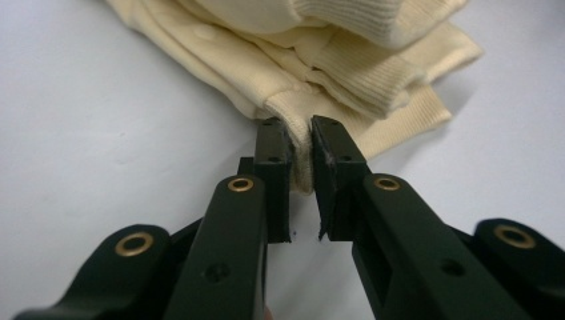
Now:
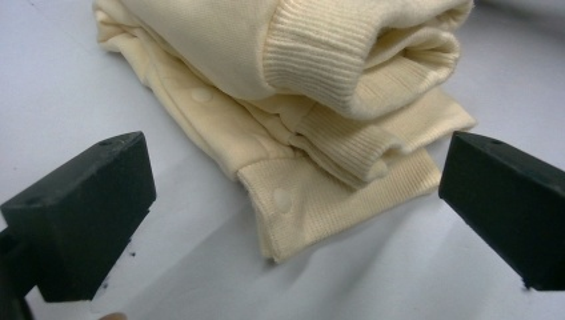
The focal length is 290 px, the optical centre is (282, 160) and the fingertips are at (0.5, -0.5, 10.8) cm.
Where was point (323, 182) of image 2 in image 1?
[341, 116]
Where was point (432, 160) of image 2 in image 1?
[437, 96]
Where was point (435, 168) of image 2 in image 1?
[440, 104]
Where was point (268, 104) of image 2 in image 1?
[283, 38]
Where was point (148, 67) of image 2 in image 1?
[134, 4]
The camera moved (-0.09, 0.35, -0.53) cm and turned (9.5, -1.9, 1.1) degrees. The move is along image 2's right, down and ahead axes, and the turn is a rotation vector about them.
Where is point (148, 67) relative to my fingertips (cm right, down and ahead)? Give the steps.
In image 1: (134, 4)
Lens distortion: small
Corrected for the turn = (134, 4) rotated by (-9.5, 1.9, -1.1) degrees = (153, 66)
Disparity in x = 153 − 148 = 5 px, too small to triangulate
Depth by eye ≈ 14.8 cm
Right of the camera = (x − centre x) × depth ÷ focal length = (148 − 282) × 14.8 ÷ 290 = -6.8 cm
Down from the camera = (y − centre y) × depth ÷ focal length = (67 − 160) × 14.8 ÷ 290 = -4.7 cm
Offset = (right, down, depth) − fingertips = (-6.8, -4.7, 14.8) − (0.5, -0.5, 10.8) = (-7.3, -4.2, 4.0) cm
If I closed now, would that point be between the fingertips? no
